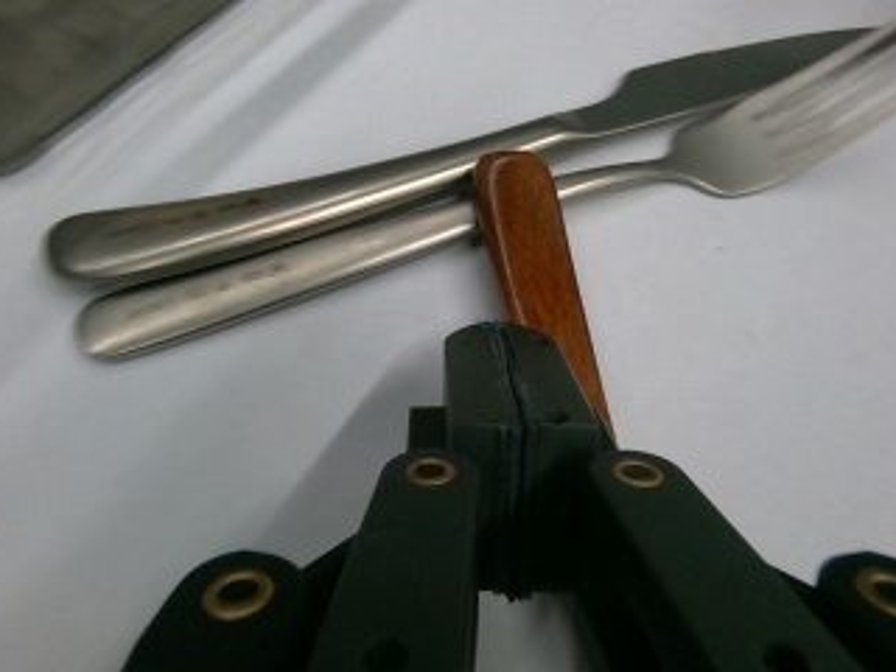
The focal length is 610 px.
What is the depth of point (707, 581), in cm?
5.3
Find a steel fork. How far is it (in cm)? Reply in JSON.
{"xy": [746, 155], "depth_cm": 14.8}
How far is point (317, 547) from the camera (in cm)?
10.2
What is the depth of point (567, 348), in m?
0.095
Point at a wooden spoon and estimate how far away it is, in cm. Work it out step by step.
Position in the image: (536, 239)
Endpoints: (505, 301), (579, 283)
Apparent size = √((579 − 505)² + (301 − 283)²) = 76 px
True size ≈ 1.3 cm
Distance from the camera = focal length × true size / apparent size = 610 × 1.3 / 76 = 10.4 cm
